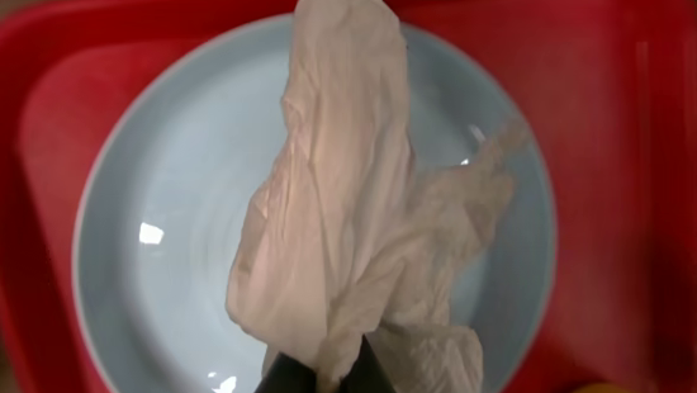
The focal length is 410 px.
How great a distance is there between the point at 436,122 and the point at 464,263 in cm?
6.3

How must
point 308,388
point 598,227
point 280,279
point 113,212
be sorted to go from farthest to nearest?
point 598,227, point 113,212, point 280,279, point 308,388

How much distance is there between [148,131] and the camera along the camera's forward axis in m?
0.142

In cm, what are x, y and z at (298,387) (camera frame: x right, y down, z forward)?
(-0.8, 2.9, 6.2)

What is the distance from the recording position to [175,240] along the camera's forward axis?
0.158 m

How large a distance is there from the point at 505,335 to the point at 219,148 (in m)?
0.146

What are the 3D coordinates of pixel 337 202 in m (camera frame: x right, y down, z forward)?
(-0.003, 0.001, 0.092)

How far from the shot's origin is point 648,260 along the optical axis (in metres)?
0.221

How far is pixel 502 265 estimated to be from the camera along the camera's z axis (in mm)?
189

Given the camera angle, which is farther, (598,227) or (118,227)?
(598,227)

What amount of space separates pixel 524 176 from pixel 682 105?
0.293ft

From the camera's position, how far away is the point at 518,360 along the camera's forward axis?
18.1cm

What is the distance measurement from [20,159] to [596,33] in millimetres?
248

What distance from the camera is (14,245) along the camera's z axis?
0.467 feet

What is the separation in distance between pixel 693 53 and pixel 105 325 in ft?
0.891

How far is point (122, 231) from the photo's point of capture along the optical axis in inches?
5.86

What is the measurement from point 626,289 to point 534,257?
0.079 m

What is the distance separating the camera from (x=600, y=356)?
8.79 inches

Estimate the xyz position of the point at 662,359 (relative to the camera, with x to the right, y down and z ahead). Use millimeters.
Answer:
(168, 87, 228)

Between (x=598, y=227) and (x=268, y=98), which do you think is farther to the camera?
(x=598, y=227)

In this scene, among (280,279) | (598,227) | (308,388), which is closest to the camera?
(308,388)

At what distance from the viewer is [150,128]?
0.466ft
